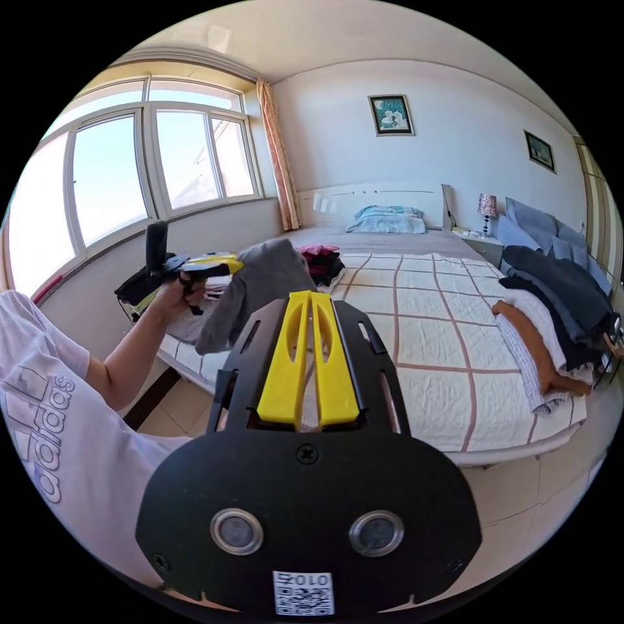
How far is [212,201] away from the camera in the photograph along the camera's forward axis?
1739mm

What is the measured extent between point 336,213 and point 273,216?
37.97 inches

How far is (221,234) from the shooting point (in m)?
1.734

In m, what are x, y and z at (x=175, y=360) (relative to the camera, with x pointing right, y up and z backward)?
(-0.672, -0.206, -0.726)

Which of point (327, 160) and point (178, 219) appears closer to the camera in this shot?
point (178, 219)

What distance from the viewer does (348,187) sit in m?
2.277

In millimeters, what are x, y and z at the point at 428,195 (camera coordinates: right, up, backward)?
(1600, 1700, -1890)

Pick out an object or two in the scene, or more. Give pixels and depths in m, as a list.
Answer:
- light blue pillow [387,220]: 1.944 m

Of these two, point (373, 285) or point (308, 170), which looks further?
point (308, 170)

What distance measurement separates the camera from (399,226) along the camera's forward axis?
186.4cm

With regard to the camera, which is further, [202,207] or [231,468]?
[202,207]

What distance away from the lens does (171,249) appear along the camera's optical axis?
1.263m

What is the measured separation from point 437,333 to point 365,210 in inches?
91.37

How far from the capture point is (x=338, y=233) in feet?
6.882

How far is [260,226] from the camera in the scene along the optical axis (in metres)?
2.252

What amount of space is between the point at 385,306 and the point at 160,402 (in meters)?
2.083

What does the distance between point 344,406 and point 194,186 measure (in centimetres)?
251.3

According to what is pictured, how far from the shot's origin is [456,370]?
0.399 metres
